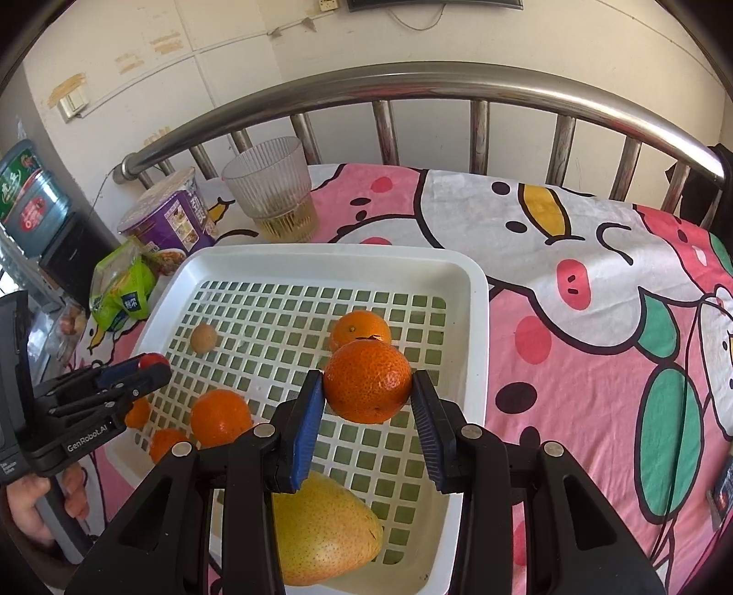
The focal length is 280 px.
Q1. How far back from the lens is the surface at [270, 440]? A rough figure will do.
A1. About 7cm.

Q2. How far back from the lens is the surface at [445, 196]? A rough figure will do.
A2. About 31cm.

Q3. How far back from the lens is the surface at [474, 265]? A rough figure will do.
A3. About 20cm.

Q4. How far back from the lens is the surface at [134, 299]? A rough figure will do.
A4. About 26cm.

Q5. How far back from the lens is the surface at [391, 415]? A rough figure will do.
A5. About 11cm.

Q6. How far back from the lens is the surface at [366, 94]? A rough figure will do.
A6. About 32cm.

